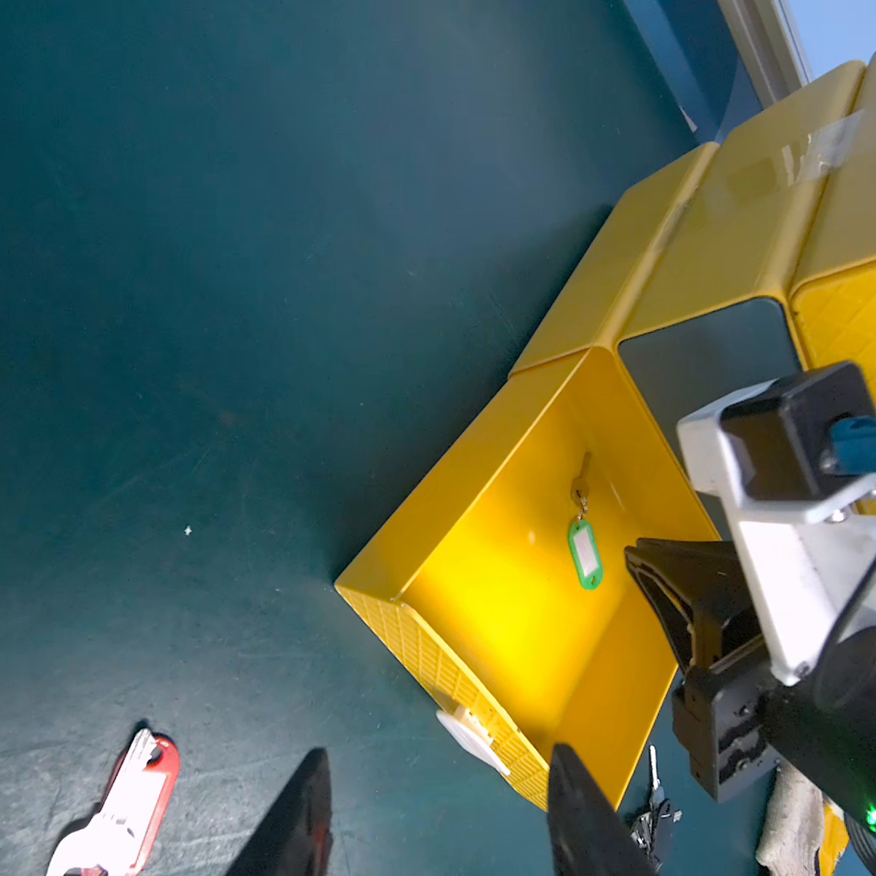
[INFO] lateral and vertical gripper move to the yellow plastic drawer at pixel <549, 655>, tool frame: right 0.068m; down 0.153m
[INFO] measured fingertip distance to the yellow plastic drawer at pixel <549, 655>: 0.234m
